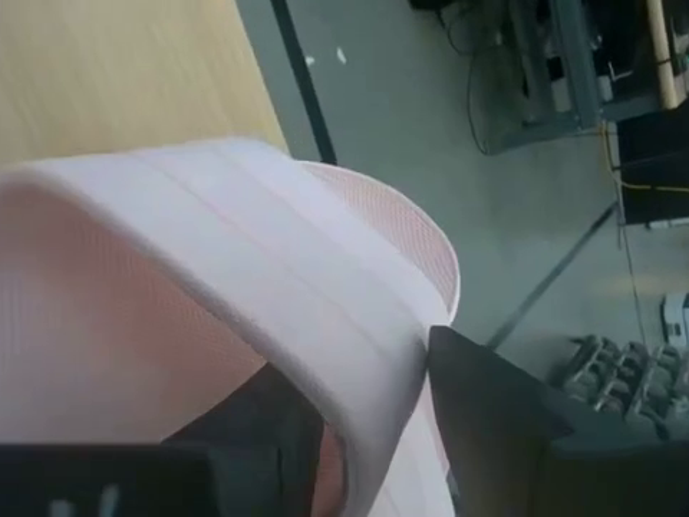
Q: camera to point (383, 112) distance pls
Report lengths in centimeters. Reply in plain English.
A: The camera sees point (383, 112) at a depth of 186.2 centimeters.
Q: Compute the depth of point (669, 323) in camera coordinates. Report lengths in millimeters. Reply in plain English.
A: Point (669, 323) sits 4738 millimeters from the camera.
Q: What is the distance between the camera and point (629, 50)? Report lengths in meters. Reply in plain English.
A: Point (629, 50) is at a depth of 1.952 meters.
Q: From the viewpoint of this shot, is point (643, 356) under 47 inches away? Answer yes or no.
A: No
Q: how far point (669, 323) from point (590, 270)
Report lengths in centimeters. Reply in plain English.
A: The direct distance between point (669, 323) and point (590, 270) works out to 212.1 centimeters.
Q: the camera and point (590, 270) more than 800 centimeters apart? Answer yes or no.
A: No
